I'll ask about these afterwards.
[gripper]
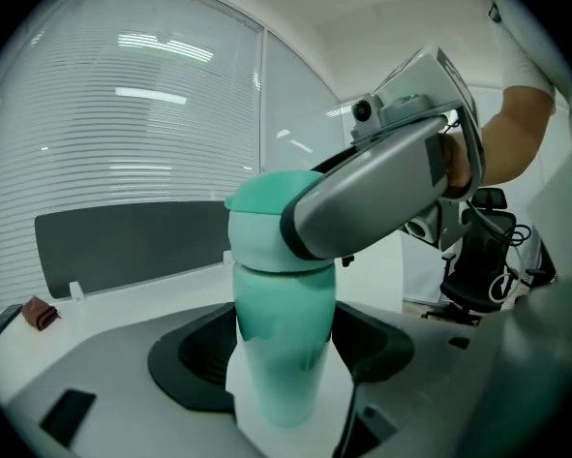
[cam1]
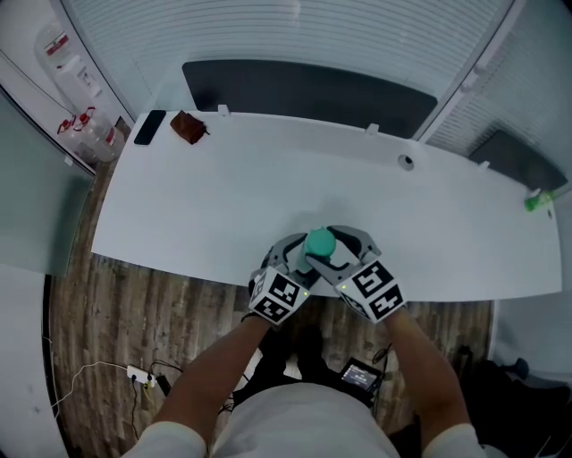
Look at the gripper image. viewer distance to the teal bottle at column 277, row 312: 6 centimeters.
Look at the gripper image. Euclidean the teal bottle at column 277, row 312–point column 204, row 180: 58 centimeters.
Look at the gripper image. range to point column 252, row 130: 64 centimeters.
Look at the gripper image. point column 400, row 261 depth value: 52 centimeters.
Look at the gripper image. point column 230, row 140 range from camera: 56 centimeters.
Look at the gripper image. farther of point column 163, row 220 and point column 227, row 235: Point column 227, row 235.
